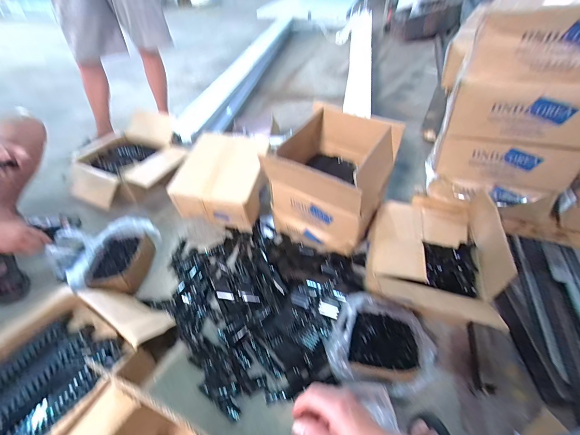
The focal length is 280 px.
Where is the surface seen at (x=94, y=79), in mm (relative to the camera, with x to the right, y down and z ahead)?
(-952, -672, 1359)

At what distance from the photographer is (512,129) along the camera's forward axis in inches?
25.86

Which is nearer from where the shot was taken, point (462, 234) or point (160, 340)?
point (160, 340)

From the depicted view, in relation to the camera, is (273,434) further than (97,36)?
No

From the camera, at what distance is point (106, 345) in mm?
701

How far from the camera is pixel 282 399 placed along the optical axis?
68.5 centimetres

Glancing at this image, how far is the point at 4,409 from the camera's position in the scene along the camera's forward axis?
24.38 inches

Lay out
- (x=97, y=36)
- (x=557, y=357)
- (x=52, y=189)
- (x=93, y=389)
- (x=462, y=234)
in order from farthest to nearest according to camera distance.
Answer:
(x=52, y=189), (x=97, y=36), (x=462, y=234), (x=557, y=357), (x=93, y=389)

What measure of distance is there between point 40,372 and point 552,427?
1.176 m

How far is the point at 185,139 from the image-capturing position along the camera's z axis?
134.9cm

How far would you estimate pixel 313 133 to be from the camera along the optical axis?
99.7 centimetres

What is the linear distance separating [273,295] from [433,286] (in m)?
0.446

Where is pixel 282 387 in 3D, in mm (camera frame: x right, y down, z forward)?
(-20, 427, 702)

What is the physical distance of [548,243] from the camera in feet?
2.899

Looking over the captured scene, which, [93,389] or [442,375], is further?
[442,375]

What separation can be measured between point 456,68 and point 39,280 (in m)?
1.573

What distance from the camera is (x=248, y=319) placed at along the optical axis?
31.23 inches

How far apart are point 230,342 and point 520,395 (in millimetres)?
722

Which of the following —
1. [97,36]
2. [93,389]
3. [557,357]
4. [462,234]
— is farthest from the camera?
[97,36]

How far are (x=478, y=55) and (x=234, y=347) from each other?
95.6 centimetres

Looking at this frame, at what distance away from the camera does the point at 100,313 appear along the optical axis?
74.1 cm

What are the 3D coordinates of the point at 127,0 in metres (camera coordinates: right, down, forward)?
(-0.671, -0.899, 1.155)

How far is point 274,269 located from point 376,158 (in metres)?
0.457
